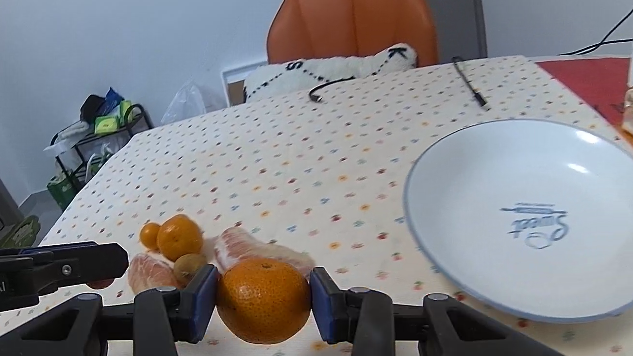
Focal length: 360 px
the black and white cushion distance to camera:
94.1cm
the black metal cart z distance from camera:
198.1cm
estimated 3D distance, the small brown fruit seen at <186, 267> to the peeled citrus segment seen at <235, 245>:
4.2cm
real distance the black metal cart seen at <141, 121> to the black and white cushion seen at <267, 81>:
126.9cm
